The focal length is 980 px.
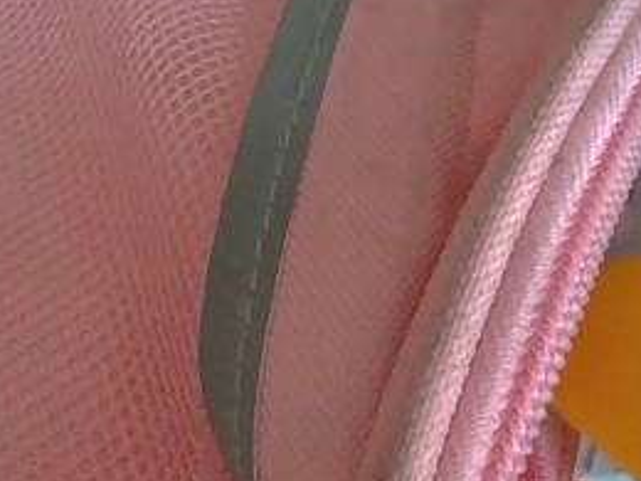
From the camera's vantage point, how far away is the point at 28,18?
0.21 metres

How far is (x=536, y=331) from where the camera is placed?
81 mm

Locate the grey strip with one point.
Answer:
(284, 161)

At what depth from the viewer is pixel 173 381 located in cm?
16.4

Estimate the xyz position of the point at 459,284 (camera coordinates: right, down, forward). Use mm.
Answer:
(12, 4, 83)

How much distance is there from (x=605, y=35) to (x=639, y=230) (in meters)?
0.04

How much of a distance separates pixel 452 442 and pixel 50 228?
0.12 m

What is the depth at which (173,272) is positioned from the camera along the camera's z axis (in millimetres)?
171

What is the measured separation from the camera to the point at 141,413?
0.16 meters

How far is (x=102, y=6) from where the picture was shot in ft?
0.68

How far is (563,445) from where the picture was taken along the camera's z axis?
0.14 m

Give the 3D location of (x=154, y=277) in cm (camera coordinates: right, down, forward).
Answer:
(-2.9, 0.7, 17.2)

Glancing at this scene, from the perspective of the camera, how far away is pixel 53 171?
0.19 metres
